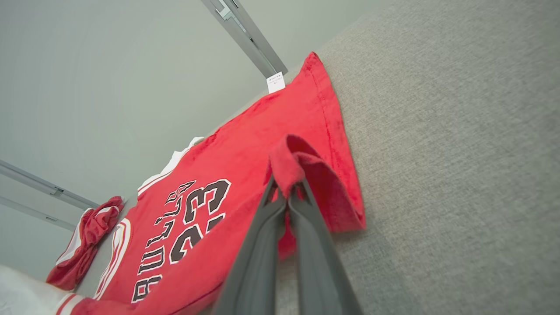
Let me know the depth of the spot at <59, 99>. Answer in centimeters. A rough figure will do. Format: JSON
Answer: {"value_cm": 61}
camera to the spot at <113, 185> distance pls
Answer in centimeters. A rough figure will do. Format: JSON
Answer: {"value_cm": 86}
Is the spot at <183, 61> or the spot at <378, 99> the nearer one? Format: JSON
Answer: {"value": "spot at <378, 99>"}
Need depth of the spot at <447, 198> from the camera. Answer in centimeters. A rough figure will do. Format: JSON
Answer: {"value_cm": 12}
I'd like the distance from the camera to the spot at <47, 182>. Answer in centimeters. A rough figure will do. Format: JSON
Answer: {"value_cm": 82}
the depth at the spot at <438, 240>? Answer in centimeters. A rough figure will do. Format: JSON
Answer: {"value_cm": 11}
